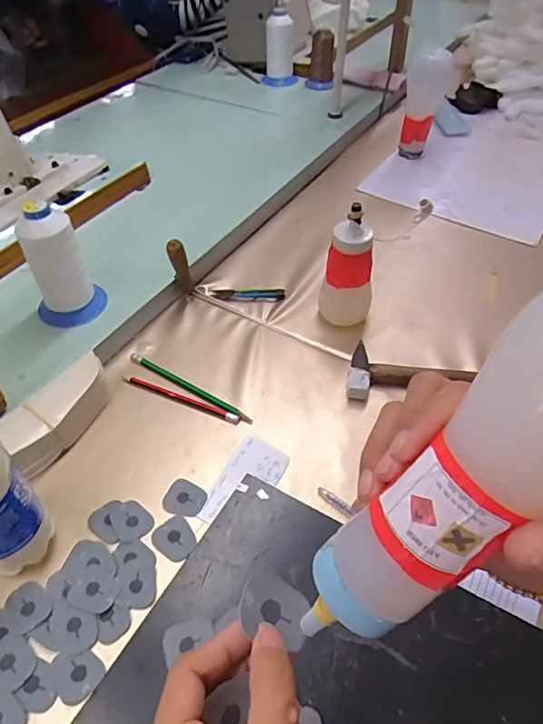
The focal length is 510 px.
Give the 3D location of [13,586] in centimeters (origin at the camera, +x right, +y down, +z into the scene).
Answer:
(-21.6, 18.8, 42.6)

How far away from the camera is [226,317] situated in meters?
0.649

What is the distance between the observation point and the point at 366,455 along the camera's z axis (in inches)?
9.44

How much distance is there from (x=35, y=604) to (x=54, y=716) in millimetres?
84

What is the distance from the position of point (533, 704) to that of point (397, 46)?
111.8cm

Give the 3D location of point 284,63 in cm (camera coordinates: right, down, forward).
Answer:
(2.8, -63.3, 107.5)

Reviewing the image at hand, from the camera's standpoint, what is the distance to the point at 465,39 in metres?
1.205

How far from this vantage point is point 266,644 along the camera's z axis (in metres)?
0.234

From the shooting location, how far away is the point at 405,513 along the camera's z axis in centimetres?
19.6

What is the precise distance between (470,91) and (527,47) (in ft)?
0.553

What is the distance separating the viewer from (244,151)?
1.087m

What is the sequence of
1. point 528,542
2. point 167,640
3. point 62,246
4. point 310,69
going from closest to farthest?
1. point 528,542
2. point 167,640
3. point 62,246
4. point 310,69

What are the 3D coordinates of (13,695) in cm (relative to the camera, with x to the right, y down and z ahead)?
(-19.0, 24.6, 37.6)

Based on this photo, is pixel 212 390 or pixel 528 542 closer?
pixel 528 542

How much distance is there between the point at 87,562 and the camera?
439 millimetres

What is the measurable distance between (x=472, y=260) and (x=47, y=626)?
68.2cm

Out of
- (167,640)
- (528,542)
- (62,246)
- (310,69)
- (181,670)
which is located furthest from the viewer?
(310,69)

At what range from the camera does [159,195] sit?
3.948 feet

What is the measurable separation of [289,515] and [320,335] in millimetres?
259

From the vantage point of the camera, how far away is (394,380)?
0.570 m

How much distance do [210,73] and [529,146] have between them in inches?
27.37

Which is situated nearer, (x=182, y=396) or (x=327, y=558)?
(x=327, y=558)

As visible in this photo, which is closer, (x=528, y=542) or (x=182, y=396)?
(x=528, y=542)
